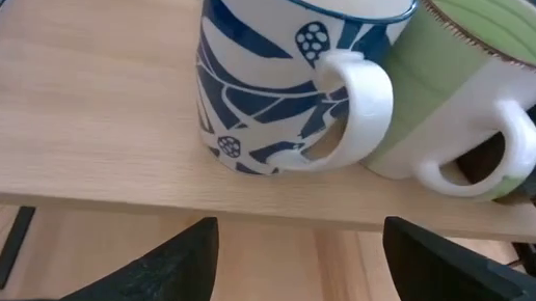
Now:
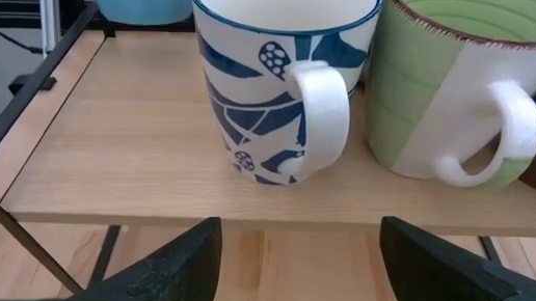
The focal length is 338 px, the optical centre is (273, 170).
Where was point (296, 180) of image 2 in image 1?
[278, 171]
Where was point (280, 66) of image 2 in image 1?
[316, 52]
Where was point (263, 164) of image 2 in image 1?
[252, 153]
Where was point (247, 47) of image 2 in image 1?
[286, 22]
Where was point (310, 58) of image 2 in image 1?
[350, 48]
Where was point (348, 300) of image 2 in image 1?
[295, 287]
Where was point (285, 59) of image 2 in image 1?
[324, 45]
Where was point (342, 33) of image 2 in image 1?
[389, 26]
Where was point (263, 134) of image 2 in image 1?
[265, 122]
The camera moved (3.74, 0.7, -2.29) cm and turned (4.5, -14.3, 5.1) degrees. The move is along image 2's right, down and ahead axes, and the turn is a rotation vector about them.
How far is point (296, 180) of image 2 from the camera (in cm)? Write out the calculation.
In image 1: (278, 171)
Lens distortion: small
Without the rotation = (278, 171) rotated by (-4.5, 14.3, -5.1) degrees = (366, 194)
Parallax in x = 366 − 296 = 70 px
Pixels from centre = 366 − 273 = 93 px
Depth = (focal length × move right − pixels from centre × move ahead) / parallax = (338 × 3.74 − 93 × (-2.29)) / 70 = (1264.12 − (-212.97)) / 70 = 1477.09 / 70 = 21.1 cm
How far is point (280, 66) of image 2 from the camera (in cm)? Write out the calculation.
In image 1: (316, 52)
Lens distortion: small
Without the rotation = (316, 52) rotated by (-4.5, 14.3, -5.1) degrees = (394, 68)
Parallax in x = 394 − 280 = 114 px
Pixels from centre = 394 − 273 = 121 px
Depth = (focal length × move right − pixels from centre × move ahead) / parallax = (338 × 3.74 − 121 × (-2.29)) / 114 = (1264.12 − (-277.09)) / 114 = 1541.21 / 114 = 13.5 cm
